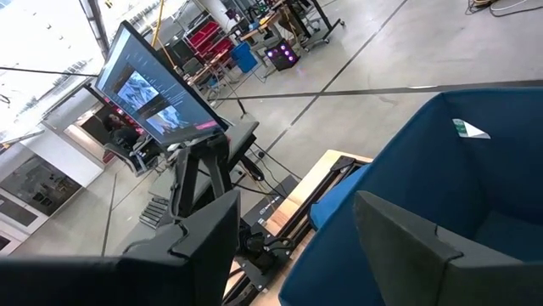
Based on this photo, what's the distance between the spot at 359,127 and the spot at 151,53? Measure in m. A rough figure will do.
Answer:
I'd say 2.12 m.
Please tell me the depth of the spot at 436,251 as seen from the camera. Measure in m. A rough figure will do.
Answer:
The spot at 436,251 sits about 0.06 m away.
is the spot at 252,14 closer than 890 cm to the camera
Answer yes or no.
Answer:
yes
